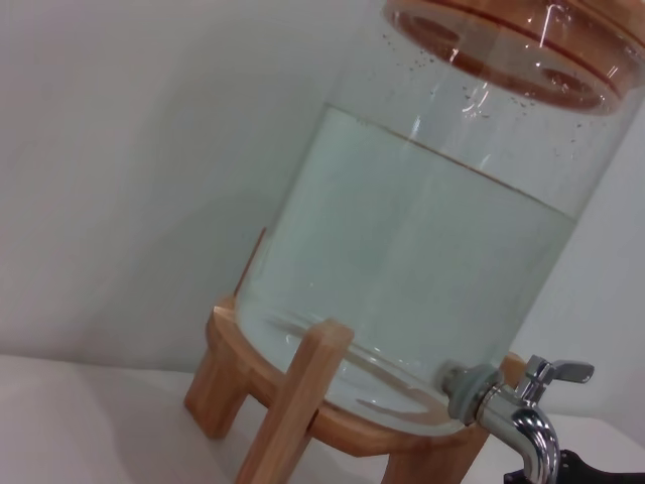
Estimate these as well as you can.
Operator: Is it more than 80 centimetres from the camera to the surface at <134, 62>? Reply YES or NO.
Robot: NO
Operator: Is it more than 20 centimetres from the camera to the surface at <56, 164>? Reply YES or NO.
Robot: YES
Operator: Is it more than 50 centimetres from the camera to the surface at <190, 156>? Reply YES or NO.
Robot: NO
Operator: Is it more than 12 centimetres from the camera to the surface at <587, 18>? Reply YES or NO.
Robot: YES
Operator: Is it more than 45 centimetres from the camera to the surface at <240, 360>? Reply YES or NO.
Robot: NO
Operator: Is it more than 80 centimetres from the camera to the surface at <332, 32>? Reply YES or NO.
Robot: NO
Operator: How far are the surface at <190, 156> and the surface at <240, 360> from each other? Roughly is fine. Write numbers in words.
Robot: seventeen centimetres
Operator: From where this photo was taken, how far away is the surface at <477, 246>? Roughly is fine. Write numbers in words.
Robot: twenty-seven centimetres
